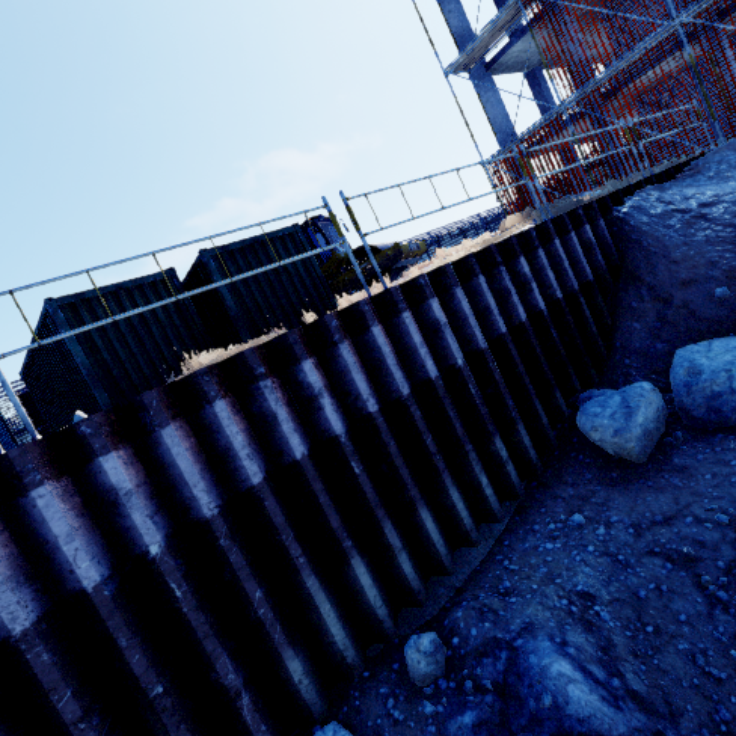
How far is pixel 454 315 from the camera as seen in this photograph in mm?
6515

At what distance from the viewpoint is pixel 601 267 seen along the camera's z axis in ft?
27.3

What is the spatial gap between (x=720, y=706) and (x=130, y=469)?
17.0ft

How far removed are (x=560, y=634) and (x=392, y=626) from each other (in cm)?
175

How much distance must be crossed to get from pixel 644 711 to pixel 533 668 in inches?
35.0

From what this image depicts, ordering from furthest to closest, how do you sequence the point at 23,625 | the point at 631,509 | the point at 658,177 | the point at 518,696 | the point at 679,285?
the point at 658,177 → the point at 679,285 → the point at 631,509 → the point at 518,696 → the point at 23,625

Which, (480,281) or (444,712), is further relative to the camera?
(480,281)

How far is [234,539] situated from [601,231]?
25.9 ft

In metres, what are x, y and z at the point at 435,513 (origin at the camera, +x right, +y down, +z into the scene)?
(0.84, 1.78, 5.86)

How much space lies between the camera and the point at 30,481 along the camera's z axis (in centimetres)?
390

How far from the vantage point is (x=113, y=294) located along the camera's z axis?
9849 millimetres

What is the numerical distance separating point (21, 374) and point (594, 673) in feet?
49.0

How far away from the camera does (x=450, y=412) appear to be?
606cm

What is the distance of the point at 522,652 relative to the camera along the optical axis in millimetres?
4275

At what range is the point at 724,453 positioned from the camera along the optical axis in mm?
5354

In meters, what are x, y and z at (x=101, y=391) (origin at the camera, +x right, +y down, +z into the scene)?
(-4.88, 0.44, 9.23)

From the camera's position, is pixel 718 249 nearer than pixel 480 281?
No

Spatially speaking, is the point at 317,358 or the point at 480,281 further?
the point at 480,281

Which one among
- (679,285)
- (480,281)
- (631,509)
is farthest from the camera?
(679,285)

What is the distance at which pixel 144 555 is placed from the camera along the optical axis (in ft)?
13.8

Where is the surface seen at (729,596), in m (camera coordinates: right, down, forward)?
(3.28, 2.08, 4.18)

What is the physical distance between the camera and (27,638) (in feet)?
12.2

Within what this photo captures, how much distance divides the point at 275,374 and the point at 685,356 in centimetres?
531
